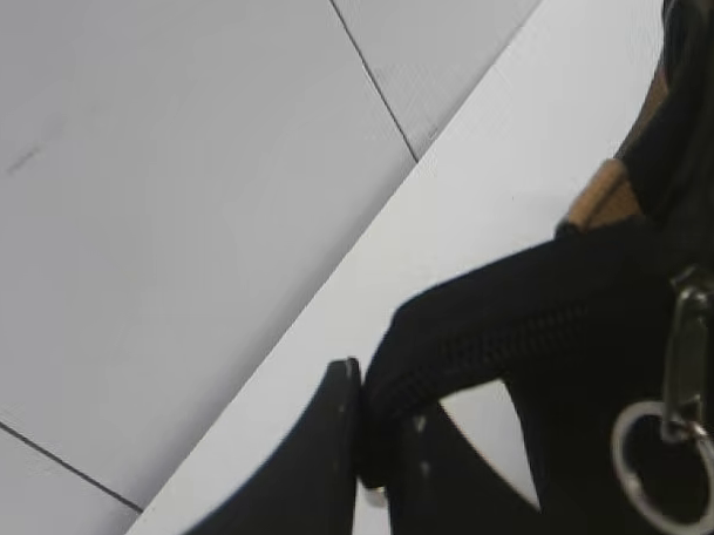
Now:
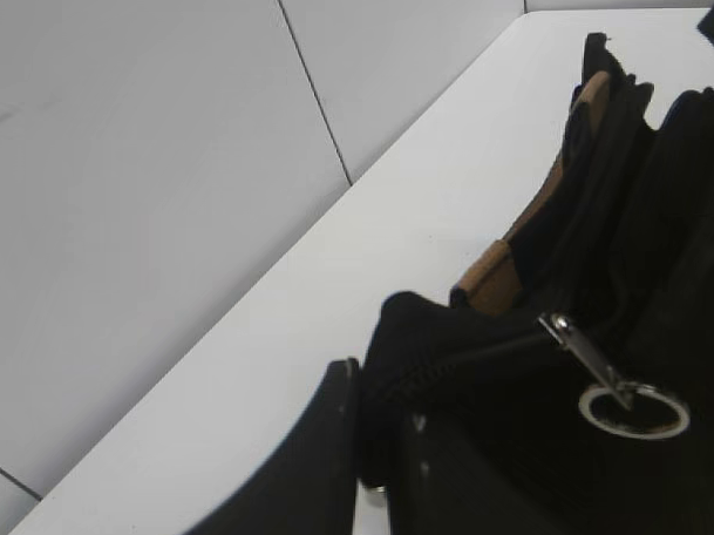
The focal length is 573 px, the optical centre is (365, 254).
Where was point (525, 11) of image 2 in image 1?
out of view
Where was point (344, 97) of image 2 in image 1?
[400, 65]
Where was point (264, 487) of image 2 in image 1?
on the gripper
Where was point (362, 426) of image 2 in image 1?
on the gripper
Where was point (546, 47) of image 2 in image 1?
out of view
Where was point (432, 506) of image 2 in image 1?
on the gripper
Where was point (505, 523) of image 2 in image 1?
on the gripper
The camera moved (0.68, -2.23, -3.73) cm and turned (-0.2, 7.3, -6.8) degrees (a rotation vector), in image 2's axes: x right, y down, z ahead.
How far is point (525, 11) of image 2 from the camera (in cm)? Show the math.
In image 1: out of view, so can't triangulate
Depth ~ 79.8 cm
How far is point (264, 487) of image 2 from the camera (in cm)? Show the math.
In image 1: it moves with the camera, so can't triangulate
Depth ~ 7.4 cm
